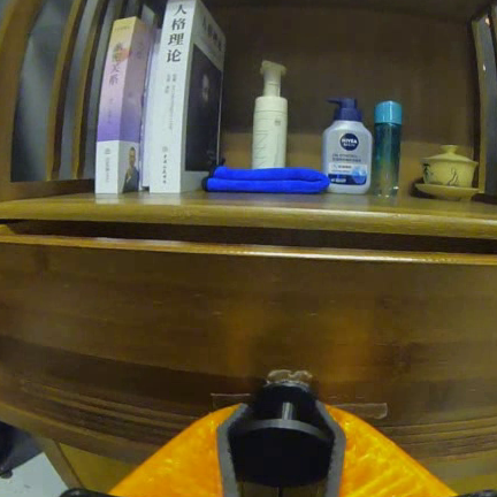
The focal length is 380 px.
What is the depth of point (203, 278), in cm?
13.7
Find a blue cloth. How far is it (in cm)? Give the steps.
Location: (274, 180)
Opposite edges: (207, 179), (328, 181)
Apparent size = √((328 − 207)² + (181 − 179)²) = 121 px
Real size ≈ 13.1 cm
Distance = focal length × real size ÷ apparent size = 380 × 13.1 ÷ 121 = 41.1 cm
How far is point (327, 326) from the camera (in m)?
0.14
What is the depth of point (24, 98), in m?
0.66
